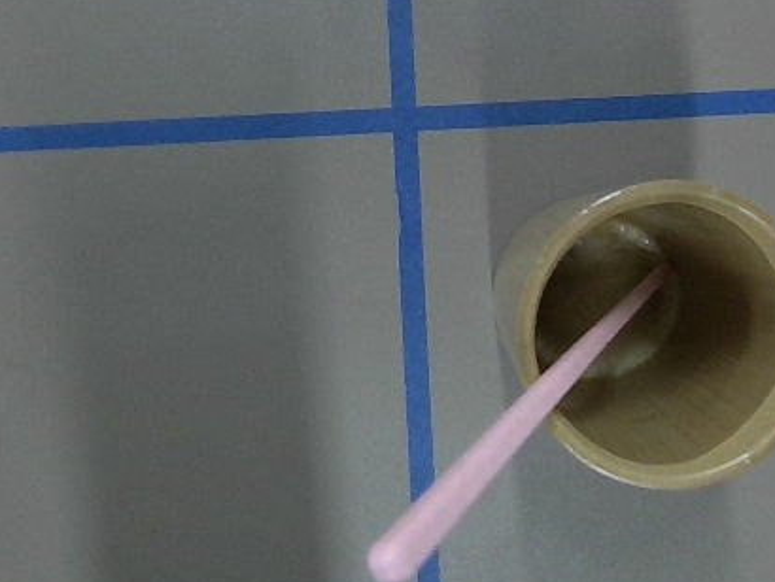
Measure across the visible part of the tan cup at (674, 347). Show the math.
Real span ≈ 7.9 cm
Edges: (606, 195), (731, 474)
Apparent span = √((731 − 606)² + (474 − 195)²) = 306 px
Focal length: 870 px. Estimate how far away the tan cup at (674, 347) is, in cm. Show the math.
Distance = focal length × real span ÷ apparent span = 870 × 7.9 ÷ 306 = 22.5 cm
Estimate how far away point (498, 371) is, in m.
0.350
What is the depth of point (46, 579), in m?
0.343
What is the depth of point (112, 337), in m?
0.345
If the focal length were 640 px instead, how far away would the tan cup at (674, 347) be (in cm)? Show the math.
Distance = focal length × real span ÷ apparent span = 640 × 7.9 ÷ 306 = 16.5 cm
